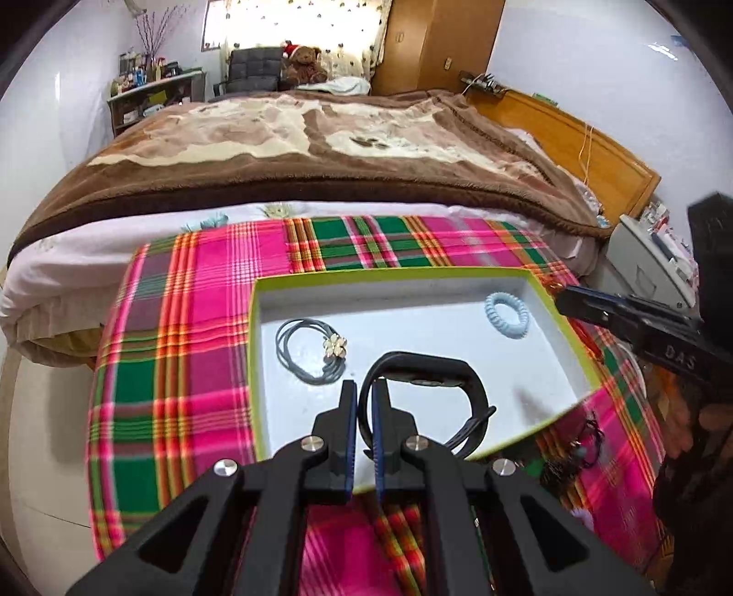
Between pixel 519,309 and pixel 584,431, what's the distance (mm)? ~146 mm
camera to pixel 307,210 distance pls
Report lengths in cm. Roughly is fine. ~41 cm
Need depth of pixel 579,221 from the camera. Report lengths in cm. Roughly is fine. ~62 cm
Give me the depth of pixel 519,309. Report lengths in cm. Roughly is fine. ~26 cm
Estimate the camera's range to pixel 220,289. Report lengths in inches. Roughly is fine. ~9 in
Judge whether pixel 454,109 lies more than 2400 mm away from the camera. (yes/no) No
